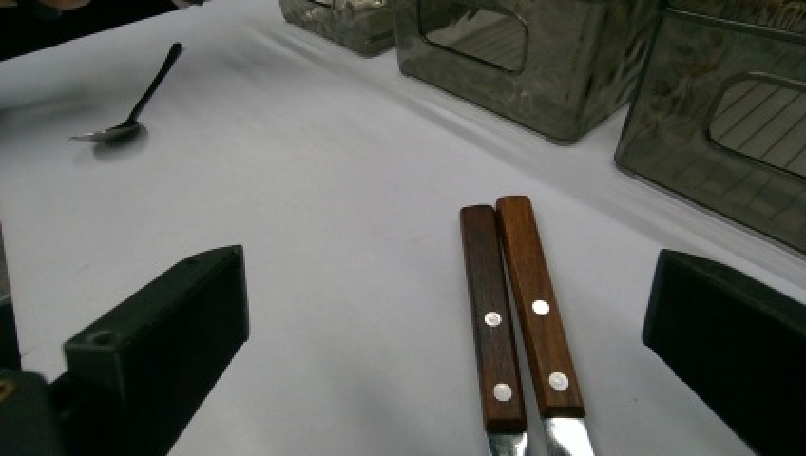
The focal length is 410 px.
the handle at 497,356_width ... 1.3 centimeters.
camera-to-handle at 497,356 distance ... 13.7 centimeters.
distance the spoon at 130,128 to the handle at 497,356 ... 28.3 centimeters.
